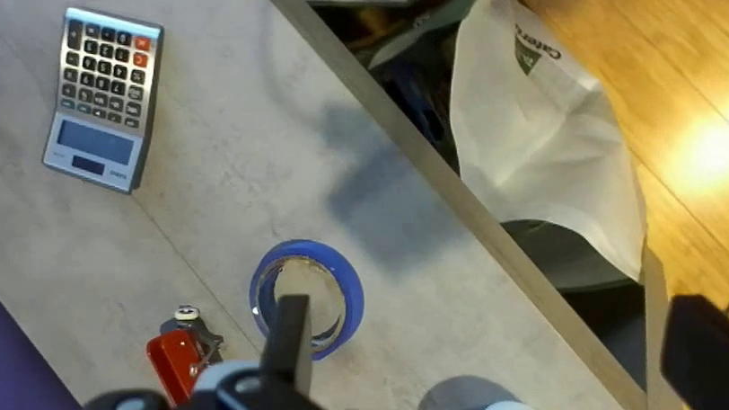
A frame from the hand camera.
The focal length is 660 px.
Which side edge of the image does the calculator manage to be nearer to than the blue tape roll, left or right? Left
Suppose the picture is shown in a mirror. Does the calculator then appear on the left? No
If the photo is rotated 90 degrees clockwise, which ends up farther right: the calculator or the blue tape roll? The calculator
